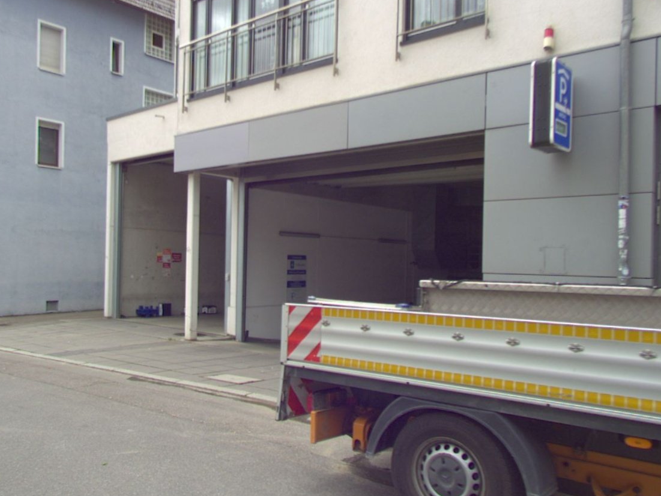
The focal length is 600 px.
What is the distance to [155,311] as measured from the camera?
1788cm

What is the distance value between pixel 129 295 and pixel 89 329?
10.9ft

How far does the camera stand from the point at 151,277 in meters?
18.2

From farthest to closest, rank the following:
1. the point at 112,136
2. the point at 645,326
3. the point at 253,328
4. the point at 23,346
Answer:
the point at 112,136 → the point at 253,328 → the point at 23,346 → the point at 645,326

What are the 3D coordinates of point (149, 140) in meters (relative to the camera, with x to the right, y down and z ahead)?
(-4.97, -2.87, 15.91)

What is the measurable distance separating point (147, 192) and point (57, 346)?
7.48 metres

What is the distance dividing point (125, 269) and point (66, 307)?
10.9ft

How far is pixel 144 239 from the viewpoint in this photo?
17.9 metres

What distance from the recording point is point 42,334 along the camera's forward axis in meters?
13.4

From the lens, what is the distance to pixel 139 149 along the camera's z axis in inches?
637

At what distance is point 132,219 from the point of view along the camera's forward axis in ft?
57.7

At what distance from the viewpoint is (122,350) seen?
1123cm

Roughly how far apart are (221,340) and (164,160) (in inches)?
217

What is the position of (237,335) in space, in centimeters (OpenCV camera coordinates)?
(-217, 197, 1369)

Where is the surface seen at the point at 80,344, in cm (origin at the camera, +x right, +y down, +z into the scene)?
(-520, 195, 1189)

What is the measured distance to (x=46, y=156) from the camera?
1891cm

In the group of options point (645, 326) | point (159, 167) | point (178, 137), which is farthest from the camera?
point (159, 167)

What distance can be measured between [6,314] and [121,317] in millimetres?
3811

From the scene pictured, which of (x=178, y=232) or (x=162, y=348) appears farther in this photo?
(x=178, y=232)

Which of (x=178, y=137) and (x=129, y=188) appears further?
(x=129, y=188)

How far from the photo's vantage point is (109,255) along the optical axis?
17.0m

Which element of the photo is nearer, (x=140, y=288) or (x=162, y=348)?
(x=162, y=348)

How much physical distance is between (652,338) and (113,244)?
1616 cm
